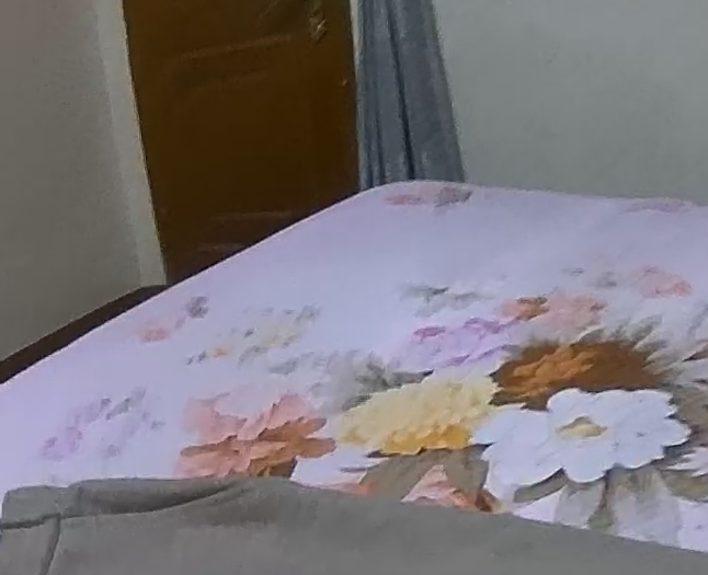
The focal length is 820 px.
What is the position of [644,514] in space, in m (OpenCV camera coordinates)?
(0.154, 0.119, 0.403)

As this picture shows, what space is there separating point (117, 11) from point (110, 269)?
0.85 m

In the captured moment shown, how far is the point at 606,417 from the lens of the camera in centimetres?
51.7

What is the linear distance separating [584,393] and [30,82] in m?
2.24

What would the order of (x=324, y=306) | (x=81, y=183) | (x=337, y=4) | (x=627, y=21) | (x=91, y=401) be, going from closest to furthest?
(x=91, y=401)
(x=324, y=306)
(x=627, y=21)
(x=337, y=4)
(x=81, y=183)

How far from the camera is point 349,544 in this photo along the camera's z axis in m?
0.41

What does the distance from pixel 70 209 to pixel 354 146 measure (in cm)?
97.5

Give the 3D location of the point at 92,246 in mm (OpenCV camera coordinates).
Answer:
(-858, -157, 2594)

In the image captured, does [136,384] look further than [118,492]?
Yes

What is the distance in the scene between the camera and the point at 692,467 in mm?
436

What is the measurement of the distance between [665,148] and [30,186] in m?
1.79

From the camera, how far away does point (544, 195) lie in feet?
3.86

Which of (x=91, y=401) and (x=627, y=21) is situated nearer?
(x=91, y=401)

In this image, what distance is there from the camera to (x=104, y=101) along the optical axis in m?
2.57

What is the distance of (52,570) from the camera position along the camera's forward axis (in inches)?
16.89

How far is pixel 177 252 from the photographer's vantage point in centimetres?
265.4

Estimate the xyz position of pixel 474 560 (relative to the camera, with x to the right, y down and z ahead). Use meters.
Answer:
(0.057, 0.132, 0.379)

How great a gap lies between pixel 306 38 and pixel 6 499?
183.7 centimetres

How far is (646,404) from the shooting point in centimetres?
52.6

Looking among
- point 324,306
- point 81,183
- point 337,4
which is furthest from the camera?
point 81,183

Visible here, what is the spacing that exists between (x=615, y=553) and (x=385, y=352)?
1.133 ft

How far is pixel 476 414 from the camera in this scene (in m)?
0.55

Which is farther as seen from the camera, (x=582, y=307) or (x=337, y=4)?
(x=337, y=4)
